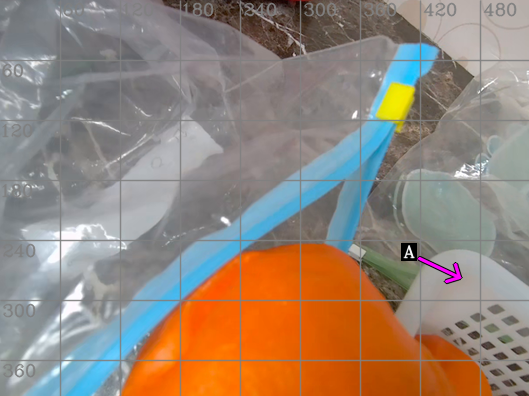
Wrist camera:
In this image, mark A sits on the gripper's right.
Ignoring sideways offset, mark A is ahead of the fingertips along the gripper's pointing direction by 10 centimetres.
